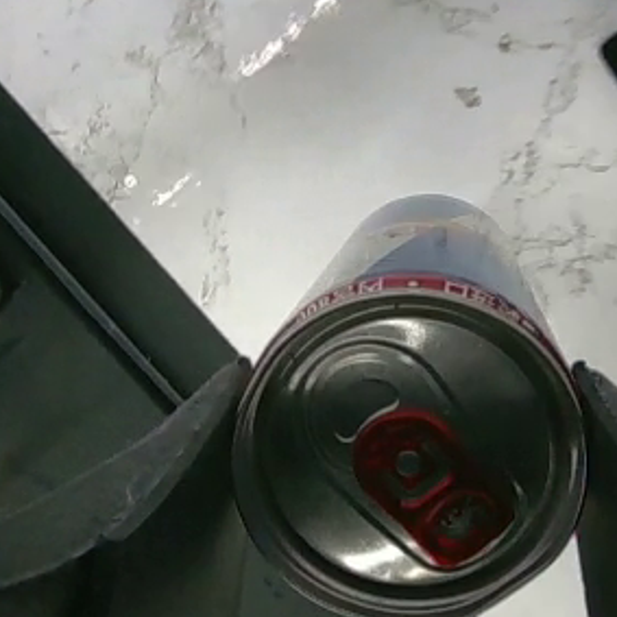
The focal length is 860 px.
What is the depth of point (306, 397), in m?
0.12
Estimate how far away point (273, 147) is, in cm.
34.4
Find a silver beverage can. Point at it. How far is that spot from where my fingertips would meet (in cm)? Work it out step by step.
Where the fingertips would meet: pixel (414, 389), depth ≈ 14.9 cm
Silver beverage can: pixel (408, 458), depth ≈ 12.2 cm
Forward = object depth - fingertip depth = 12.2 - 14.9 = -2.7 cm
Right of the fingertips ≈ 0.0 cm
Down from the fingertips ≈ 0.6 cm
Straight-line distance = √(forward² + right² + down²) = √((-2.7)² + 0.0² + 0.6²) = 2.8 cm
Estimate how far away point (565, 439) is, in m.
0.12
